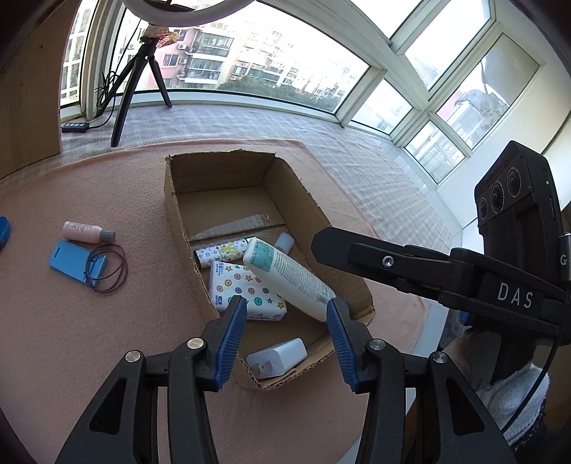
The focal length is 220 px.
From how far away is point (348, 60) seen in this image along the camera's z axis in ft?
1.805

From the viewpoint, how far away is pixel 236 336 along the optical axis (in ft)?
0.304

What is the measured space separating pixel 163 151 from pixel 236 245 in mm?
207

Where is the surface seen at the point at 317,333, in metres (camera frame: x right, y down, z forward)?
(0.036, 0.105, 0.238)

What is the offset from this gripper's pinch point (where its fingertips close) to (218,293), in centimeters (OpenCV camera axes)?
(-5.9, 0.9, 5.2)

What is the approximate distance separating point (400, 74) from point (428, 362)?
3.449 feet

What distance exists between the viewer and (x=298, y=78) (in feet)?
1.811

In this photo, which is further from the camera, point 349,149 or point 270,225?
point 349,149

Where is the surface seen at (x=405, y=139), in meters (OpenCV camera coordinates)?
(0.814, -0.704, 1.215)

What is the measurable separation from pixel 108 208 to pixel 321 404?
0.335 meters

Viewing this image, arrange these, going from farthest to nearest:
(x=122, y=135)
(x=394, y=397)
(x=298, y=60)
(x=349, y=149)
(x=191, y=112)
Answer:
(x=349, y=149) → (x=298, y=60) → (x=191, y=112) → (x=122, y=135) → (x=394, y=397)

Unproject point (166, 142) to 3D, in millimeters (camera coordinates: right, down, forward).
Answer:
(-201, -167, 298)

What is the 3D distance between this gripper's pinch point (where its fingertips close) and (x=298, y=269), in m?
0.073

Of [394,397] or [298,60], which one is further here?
[298,60]

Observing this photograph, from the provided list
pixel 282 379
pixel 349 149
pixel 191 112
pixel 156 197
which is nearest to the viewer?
pixel 282 379

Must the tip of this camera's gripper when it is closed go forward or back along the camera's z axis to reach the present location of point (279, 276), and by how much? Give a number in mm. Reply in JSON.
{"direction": "forward", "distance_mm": 58}

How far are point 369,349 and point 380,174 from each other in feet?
2.382

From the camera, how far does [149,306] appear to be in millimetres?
175

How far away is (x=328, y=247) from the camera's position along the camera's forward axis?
109 mm

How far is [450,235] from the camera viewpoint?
78.1 cm

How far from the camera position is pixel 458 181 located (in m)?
1.048

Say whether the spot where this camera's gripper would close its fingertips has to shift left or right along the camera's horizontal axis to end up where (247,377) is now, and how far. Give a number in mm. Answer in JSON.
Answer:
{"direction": "left", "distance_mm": 29}

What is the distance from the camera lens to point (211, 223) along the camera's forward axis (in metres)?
0.255

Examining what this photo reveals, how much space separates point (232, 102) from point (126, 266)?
1.606 feet

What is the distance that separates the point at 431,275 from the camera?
0.066 meters

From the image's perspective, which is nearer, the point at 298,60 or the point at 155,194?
the point at 155,194

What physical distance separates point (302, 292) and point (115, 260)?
195mm
